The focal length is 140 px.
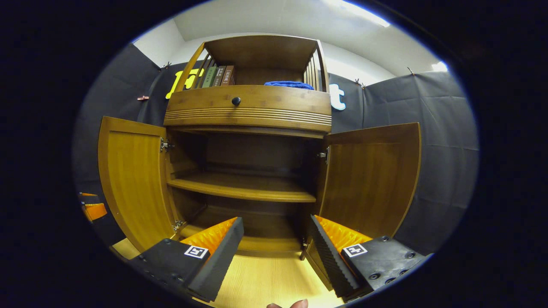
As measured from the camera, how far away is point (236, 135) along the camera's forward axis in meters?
0.757

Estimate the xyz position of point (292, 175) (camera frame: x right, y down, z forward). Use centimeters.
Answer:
(10.3, 12.2, 79.4)

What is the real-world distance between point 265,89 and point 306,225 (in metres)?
0.573

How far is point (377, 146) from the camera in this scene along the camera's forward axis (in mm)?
194

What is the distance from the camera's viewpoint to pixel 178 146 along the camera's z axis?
0.449 m

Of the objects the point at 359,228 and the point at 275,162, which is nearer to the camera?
the point at 359,228

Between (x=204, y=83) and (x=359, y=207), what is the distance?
81.7cm

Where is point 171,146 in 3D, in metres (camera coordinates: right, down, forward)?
(-0.377, -0.043, 0.392)

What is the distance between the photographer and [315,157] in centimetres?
49.0

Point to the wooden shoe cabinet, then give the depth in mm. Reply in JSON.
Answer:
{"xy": [248, 111], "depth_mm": 363}

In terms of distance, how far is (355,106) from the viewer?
3.396ft

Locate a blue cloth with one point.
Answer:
(289,84)

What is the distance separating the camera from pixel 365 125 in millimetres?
1024

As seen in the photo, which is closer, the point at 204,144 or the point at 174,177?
the point at 174,177

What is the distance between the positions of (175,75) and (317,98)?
1.143 meters

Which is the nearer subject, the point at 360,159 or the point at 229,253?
the point at 229,253

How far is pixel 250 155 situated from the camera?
0.769 m

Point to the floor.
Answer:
(265,278)

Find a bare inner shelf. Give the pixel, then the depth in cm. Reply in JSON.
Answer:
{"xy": [244, 188], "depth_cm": 48.0}

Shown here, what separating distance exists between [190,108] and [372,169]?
20.03 inches

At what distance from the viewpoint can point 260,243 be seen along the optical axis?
0.480m
